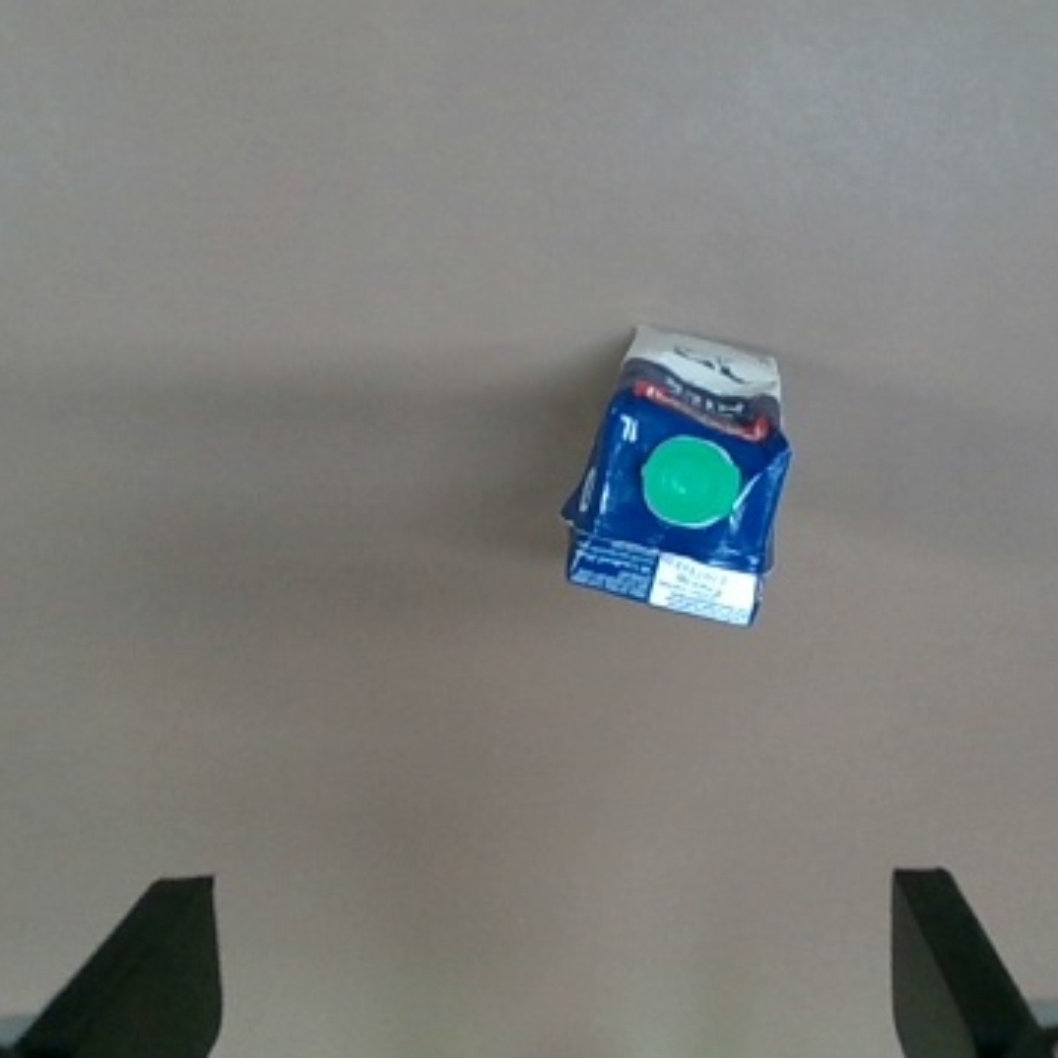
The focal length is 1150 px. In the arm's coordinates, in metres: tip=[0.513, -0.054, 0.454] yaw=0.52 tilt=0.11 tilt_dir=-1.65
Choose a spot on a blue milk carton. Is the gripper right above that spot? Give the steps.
Blue milk carton: at (672, 506)
Going straight down, the gripper lands at: (636, 493)
Gap right in the image: about 0.013 m
Gap up in the image: about -0.003 m
Image right, in the arm's axes = (cos(yaw), sin(yaw)) = (cos(0.52), sin(0.52)) = (0.868, 0.497)
Image up, in the arm's axes = (-sin(yaw), cos(yaw)) = (-0.497, 0.868)
Move = gap right * image right + gap up * image up = 0.013 * (0.868, 0.497) + (-0.003) * (-0.497, 0.868) = (0.013, 0.004) m
New position = tip + move = (0.513, -0.054) + (0.013, 0.004) = (0.526, -0.050) m
Length of the move = sqrt(0.013^2 + 0.004^2) = 0.014 m
Lined up (within 0.02 m)? 0.014 < 0.02, so yes
